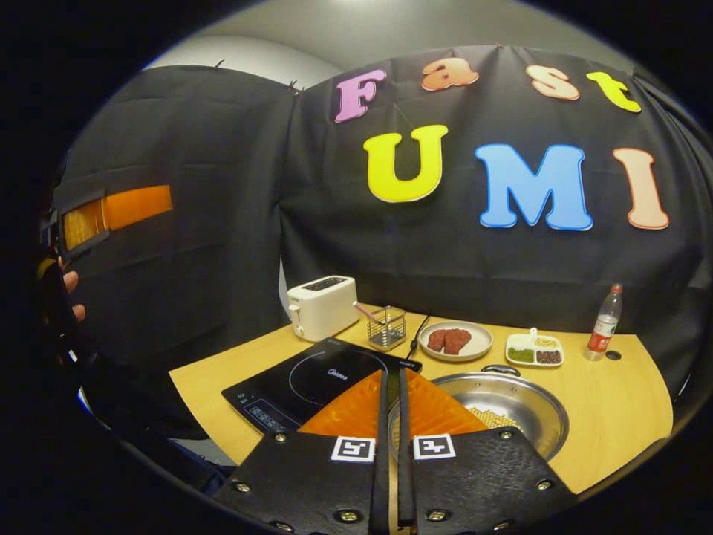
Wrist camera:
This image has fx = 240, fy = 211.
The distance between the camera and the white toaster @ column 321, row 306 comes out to 64 centimetres.
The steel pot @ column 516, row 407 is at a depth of 27 centimetres.
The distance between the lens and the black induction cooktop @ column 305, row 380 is 41 centimetres.
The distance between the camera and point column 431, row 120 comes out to 67 centimetres.
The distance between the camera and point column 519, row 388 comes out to 29 centimetres.
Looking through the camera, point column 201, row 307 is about 96 centimetres away.
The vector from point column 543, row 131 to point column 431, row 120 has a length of 40 centimetres.
